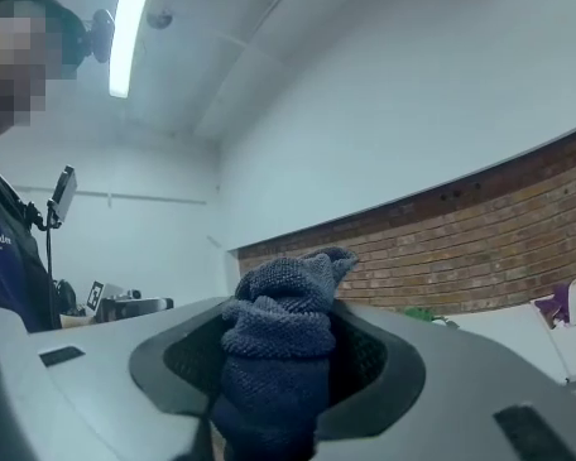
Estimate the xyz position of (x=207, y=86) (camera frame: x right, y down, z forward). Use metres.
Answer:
(-0.957, -1.725, 1.799)

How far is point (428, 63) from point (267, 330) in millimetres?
1429

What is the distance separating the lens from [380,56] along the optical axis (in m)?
0.911

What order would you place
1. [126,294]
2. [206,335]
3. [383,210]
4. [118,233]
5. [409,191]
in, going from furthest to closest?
[118,233], [383,210], [409,191], [126,294], [206,335]

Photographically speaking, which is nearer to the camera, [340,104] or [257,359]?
[257,359]

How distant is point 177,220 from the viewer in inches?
90.20

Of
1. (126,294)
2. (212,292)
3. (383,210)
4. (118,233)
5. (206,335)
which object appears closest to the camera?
(206,335)

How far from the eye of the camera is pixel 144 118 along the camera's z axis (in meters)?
1.983

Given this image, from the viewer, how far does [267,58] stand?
59.32 inches

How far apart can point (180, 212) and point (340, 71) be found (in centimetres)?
242.2

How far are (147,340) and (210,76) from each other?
255.6cm

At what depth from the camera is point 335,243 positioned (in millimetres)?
1465

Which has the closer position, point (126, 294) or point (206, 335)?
point (206, 335)

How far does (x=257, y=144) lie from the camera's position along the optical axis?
1987 mm

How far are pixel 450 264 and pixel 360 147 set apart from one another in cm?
87.2

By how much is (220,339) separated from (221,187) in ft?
9.283

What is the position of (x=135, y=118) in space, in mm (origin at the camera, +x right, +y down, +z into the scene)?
(-2137, -1540, 1929)

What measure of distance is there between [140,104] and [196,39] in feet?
3.901

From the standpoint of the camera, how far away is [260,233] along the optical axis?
6.364 feet

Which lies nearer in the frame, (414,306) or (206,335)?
(206,335)

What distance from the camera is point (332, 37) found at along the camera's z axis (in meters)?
1.144

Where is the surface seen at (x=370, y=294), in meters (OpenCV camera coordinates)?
(0.567, 0.448, 1.249)

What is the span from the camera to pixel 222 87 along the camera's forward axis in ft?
5.871
